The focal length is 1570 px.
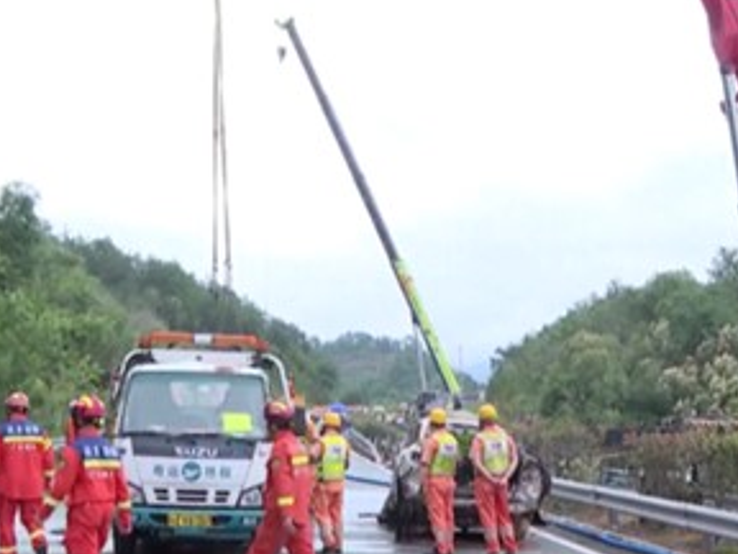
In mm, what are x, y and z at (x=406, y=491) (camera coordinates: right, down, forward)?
(408, 2333, 17181)

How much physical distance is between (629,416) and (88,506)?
2444 cm

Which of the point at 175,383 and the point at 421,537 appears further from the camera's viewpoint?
the point at 421,537

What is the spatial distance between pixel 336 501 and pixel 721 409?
12662mm

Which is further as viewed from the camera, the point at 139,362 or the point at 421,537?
the point at 421,537

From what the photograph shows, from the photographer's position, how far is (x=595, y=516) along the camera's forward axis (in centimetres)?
2060

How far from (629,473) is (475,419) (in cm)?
253

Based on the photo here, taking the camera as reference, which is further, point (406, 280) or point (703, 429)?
point (406, 280)

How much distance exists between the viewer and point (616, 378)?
36.7 meters

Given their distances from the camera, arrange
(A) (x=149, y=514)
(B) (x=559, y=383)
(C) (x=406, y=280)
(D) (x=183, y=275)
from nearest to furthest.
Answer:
(A) (x=149, y=514) → (D) (x=183, y=275) → (C) (x=406, y=280) → (B) (x=559, y=383)

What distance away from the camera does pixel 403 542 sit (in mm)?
17251

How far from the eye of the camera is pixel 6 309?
18.0 m

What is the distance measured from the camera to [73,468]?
10565 millimetres

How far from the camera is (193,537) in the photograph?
13.8 meters

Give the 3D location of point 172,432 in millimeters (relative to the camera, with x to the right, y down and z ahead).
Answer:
(-1726, 1367, 13966)

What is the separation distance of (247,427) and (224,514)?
0.86 m

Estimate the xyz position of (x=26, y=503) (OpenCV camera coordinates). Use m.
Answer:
(-2.84, 1.88, 13.20)

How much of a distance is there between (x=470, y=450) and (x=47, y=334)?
186 inches

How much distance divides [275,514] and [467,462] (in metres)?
6.30

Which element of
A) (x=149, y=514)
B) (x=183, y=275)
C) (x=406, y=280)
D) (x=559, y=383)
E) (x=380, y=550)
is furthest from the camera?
(x=559, y=383)

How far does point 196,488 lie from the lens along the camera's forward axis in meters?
13.6

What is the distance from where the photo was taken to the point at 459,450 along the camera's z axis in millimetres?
17076

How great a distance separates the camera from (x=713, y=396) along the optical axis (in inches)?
1310
